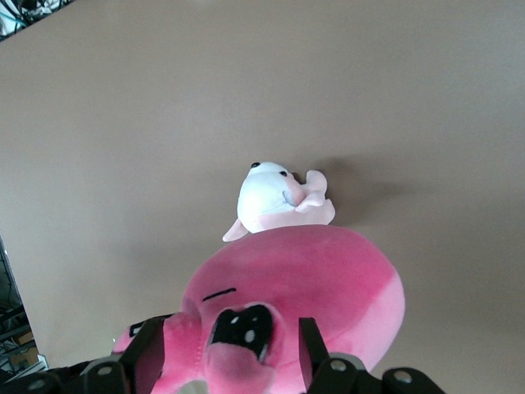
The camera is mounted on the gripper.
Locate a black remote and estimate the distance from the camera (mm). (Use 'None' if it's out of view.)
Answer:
None
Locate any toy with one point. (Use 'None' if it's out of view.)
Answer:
x=328, y=287
